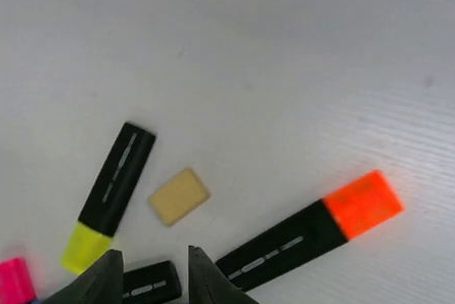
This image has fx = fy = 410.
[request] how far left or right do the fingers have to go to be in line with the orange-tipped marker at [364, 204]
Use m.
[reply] 0.11 m to the right
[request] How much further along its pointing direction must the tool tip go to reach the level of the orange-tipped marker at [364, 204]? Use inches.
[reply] 2 in
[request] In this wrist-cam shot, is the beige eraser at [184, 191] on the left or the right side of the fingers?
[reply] right
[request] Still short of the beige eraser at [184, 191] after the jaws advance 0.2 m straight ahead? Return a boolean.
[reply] false
